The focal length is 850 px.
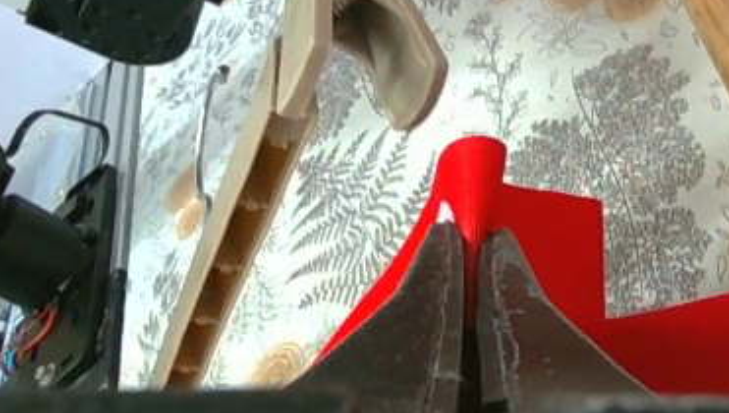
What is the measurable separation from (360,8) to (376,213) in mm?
234

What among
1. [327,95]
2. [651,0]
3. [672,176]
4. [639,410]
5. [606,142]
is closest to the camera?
[639,410]

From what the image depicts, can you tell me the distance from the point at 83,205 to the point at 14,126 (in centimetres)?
28.0

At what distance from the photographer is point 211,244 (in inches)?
9.28

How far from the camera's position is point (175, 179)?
23.54 inches

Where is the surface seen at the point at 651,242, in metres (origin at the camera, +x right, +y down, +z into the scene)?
(0.101, 0.013, 0.292)

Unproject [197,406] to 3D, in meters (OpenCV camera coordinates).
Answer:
(-0.006, 0.008, 0.035)

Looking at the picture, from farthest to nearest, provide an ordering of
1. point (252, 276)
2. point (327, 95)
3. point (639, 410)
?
point (327, 95) → point (252, 276) → point (639, 410)

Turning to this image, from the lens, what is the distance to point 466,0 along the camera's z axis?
1.503 feet

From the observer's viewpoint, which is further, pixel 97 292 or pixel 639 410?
pixel 97 292

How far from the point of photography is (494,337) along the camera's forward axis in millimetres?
94

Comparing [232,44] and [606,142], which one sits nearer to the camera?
[606,142]

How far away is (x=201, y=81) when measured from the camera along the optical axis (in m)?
0.661

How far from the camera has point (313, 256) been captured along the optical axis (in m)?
0.434

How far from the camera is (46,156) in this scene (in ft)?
2.676

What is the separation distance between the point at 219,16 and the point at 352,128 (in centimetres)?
28.7

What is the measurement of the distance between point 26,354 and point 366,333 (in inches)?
21.35

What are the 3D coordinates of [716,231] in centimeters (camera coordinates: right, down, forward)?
(11.8, 0.9, 27.4)

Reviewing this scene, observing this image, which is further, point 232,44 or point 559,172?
point 232,44

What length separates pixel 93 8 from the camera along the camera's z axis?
0.360 m

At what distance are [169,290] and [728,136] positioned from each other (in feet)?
1.123

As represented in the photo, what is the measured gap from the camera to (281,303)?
434mm

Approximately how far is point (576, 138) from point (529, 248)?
0.205m
